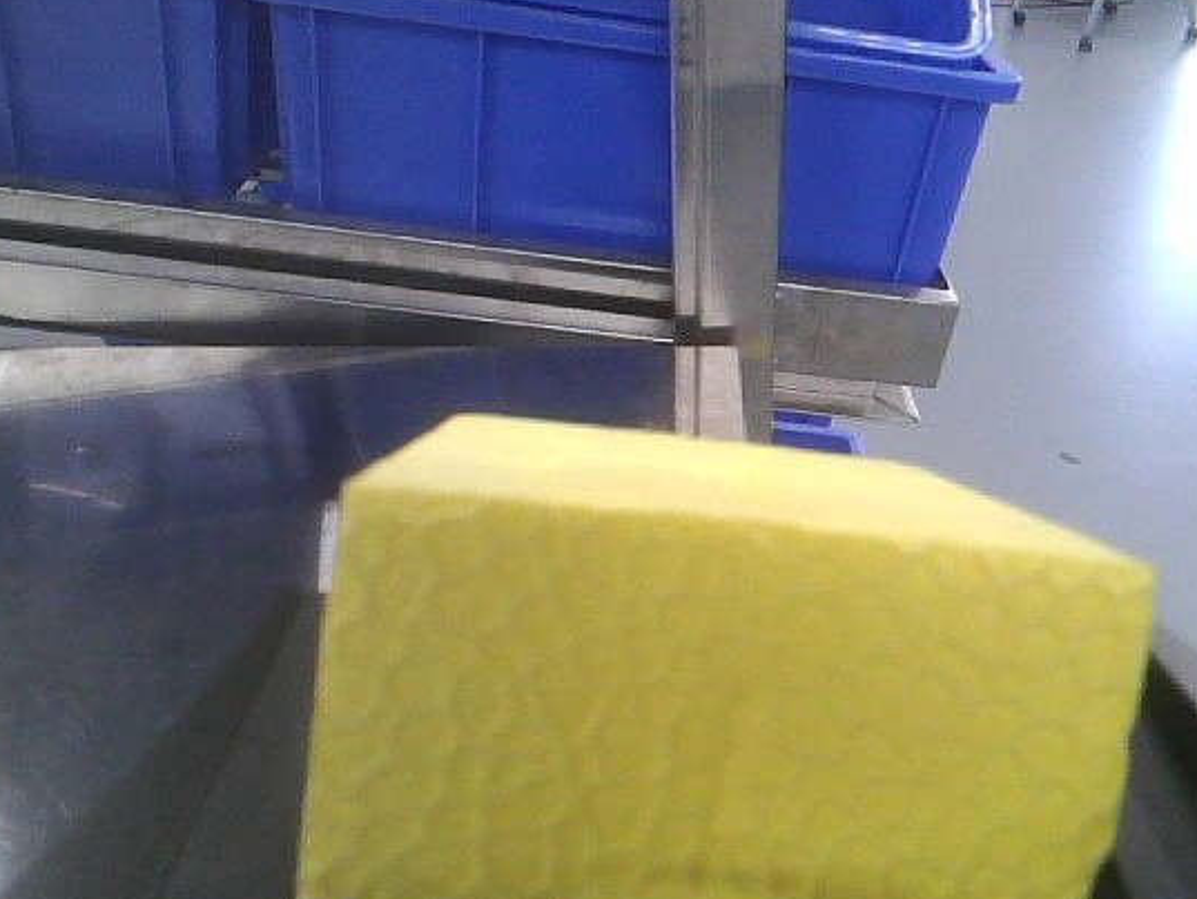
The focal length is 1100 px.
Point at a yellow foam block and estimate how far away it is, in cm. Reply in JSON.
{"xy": [651, 681], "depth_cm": 7.4}
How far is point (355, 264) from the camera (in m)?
0.711
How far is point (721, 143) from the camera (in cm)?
62.7
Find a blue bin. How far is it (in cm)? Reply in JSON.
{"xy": [121, 41], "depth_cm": 69.0}
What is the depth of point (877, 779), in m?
0.076
